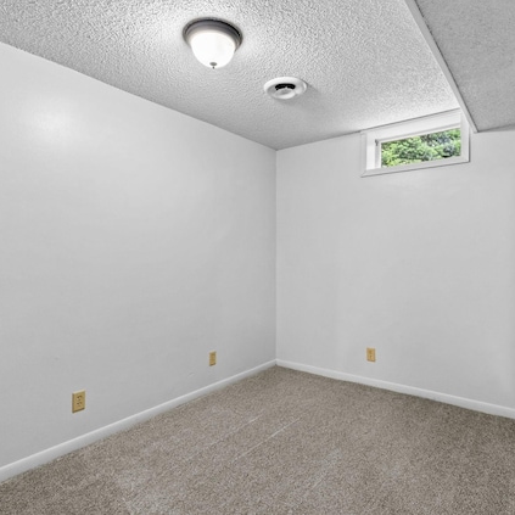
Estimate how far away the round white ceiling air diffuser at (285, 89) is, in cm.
219.9
